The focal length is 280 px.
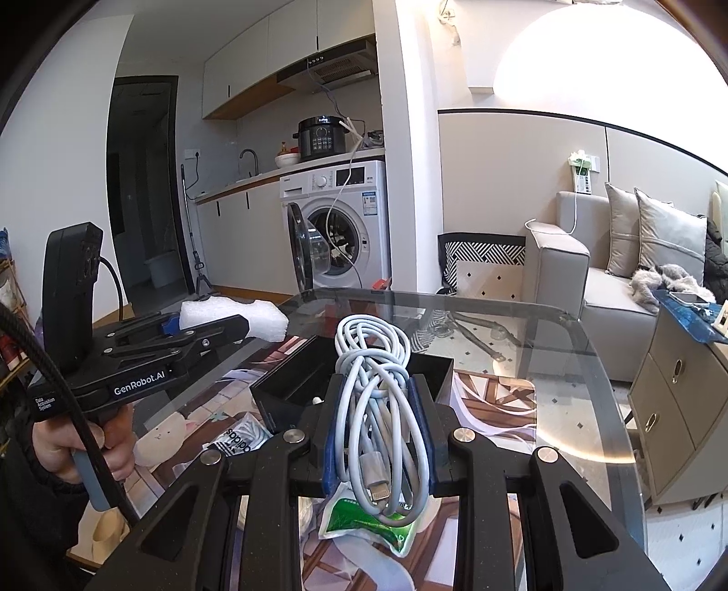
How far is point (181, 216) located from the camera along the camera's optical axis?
1.811 meters

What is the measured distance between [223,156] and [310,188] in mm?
1571

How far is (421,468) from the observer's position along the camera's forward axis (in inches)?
2.94

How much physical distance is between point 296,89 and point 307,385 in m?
2.178

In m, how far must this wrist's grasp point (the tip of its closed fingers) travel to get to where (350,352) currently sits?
0.023

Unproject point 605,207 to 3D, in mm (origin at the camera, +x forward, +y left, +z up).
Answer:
(1028, -1208, 568)

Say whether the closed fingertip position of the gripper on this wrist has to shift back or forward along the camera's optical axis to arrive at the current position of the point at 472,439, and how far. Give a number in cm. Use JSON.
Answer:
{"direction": "back", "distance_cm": 5.3}

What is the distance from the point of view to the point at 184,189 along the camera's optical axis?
5.755ft

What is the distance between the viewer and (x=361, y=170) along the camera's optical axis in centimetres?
114.7

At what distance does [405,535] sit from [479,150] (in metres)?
1.743

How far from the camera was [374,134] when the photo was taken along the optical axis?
3.887 ft

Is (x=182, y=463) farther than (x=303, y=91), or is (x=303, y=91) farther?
(x=303, y=91)

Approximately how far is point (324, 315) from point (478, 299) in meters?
0.348

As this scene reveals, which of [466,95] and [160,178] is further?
[160,178]

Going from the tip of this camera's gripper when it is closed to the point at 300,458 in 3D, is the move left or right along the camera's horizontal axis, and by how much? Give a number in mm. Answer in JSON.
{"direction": "left", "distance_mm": 24}

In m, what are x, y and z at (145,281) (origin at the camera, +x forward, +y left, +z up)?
(2.658, 2.992, 0.436)

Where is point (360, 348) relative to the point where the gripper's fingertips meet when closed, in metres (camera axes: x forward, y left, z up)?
(0.010, 0.010, 0.020)

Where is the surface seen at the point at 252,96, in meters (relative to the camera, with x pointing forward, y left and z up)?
(1.569, 1.019, 1.779)

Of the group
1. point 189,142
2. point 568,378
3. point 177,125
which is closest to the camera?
point 568,378

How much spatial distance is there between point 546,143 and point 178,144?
8.885 feet

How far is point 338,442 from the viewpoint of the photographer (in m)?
0.084

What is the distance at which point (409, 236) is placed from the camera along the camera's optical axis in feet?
4.044

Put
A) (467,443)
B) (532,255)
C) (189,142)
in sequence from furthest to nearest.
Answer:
(189,142) > (532,255) > (467,443)

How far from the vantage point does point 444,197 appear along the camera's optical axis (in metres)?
1.577

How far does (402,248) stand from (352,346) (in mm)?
1183

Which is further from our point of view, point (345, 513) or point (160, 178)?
point (160, 178)

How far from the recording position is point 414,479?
2.98 inches
